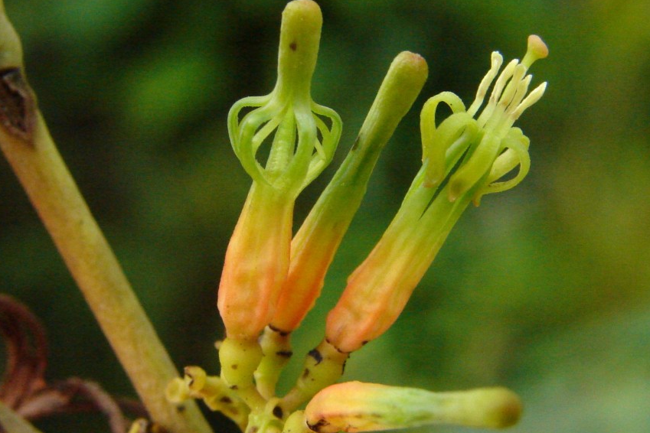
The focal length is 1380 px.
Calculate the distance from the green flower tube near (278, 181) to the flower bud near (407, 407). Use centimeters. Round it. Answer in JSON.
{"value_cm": 2}

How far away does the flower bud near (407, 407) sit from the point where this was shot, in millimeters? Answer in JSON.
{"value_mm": 94}

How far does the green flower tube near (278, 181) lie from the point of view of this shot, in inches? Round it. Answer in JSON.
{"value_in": 4}

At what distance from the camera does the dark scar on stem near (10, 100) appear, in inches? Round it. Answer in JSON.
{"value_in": 4}

